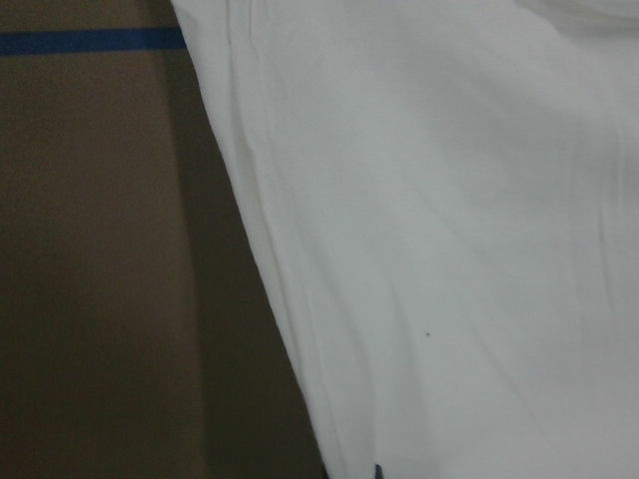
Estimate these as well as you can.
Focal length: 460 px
The spot at column 20, row 282 — depth (inches)? 7.1 inches
So how far away from us is the spot at column 46, row 136 in this picture (inches)? 7.4 inches
Please report the distance between the lens and the spot at column 77, row 422. Report lengths in inches. 7.0 inches
What's the z-distance of the spot at column 237, row 94 from the camera (inches)? 7.8 inches
Tell me how far into the scene the spot at column 547, row 166 sits, measured from the camera. Report lengths in inches. 8.6 inches
If you measured from the camera, how much farther would the spot at column 347, row 72 be than the spot at column 46, row 386 (inches)? 1.3 inches
